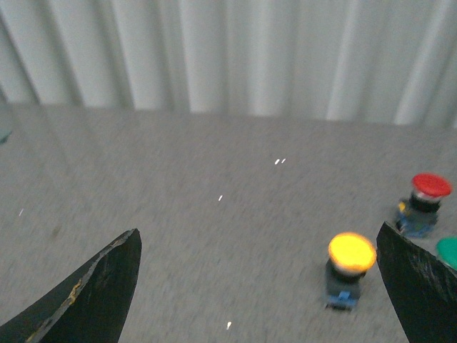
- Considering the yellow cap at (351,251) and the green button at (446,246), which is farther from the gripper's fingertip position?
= green button
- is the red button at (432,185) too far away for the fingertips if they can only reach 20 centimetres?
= Yes.
